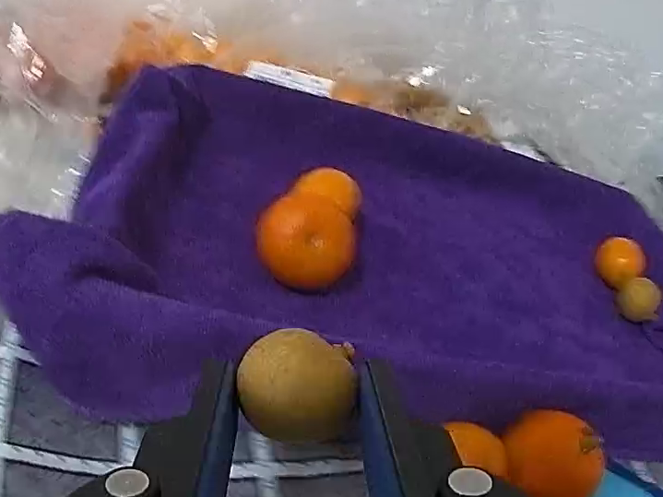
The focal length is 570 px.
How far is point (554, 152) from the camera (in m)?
0.39
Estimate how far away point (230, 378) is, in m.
0.11
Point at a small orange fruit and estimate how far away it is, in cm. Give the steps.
Pixel: (322, 179)
Opposite edges: (303, 176), (360, 200)
Apparent size = √((360 − 303)² + (200 − 176)²) = 62 px
Physical size ≈ 3.0 cm
Distance from the camera = focal length × physical size ÷ apparent size = 570 × 3.0 ÷ 62 = 27.6 cm
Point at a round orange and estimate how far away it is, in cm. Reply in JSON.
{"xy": [558, 462], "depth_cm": 16.2}
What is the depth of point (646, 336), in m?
0.28
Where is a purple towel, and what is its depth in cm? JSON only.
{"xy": [476, 288], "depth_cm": 27.7}
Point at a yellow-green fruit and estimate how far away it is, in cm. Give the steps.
Pixel: (296, 383)
Opposite edges: (237, 385), (356, 385)
Apparent size = 356 − 237 = 119 px
Physical size ≈ 2.4 cm
Distance from the camera = focal length × physical size ÷ apparent size = 570 × 2.4 ÷ 119 = 11.5 cm
